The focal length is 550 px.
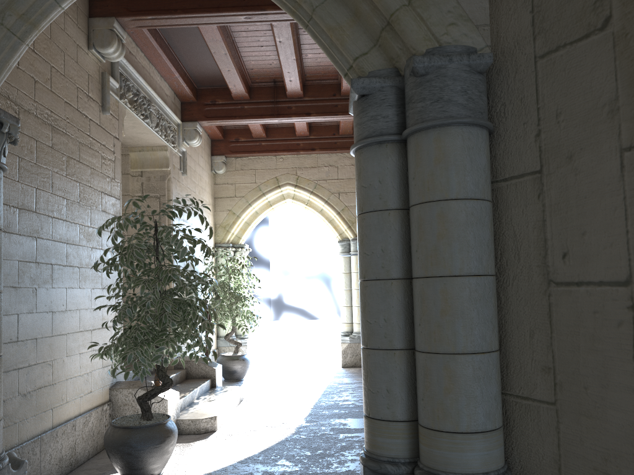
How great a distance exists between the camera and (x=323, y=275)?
936cm

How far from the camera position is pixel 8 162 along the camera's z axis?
2.75 meters

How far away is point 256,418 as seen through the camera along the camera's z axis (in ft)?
14.8

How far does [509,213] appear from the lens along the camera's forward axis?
1732 mm

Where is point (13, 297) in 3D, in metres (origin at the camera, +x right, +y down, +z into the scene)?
(-1.53, 0.17, 2.76)

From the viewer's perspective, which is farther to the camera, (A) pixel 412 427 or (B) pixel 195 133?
(B) pixel 195 133

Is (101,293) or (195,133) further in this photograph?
(195,133)

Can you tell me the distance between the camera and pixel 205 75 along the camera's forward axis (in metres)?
5.69

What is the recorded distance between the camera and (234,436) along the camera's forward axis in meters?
3.97

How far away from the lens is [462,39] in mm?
1712

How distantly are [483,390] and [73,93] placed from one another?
3.12m

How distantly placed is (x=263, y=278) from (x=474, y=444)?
790 centimetres

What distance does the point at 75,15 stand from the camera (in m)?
3.54

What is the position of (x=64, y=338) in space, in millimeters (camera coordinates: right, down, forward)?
(-1502, 446, 3258)

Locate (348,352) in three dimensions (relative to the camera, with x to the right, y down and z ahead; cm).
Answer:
(43, 121, 740)

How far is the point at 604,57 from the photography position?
144 centimetres

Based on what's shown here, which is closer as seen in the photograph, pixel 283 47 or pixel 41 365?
pixel 41 365

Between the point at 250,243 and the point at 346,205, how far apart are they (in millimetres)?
2493

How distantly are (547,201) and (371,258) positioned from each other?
0.57m

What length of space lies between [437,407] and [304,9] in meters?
1.42

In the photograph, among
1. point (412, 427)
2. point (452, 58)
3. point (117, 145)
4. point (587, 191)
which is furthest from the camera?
point (117, 145)

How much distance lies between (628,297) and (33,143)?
2.93 m

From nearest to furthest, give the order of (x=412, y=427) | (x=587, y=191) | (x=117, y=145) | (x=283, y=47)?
(x=587, y=191)
(x=412, y=427)
(x=117, y=145)
(x=283, y=47)
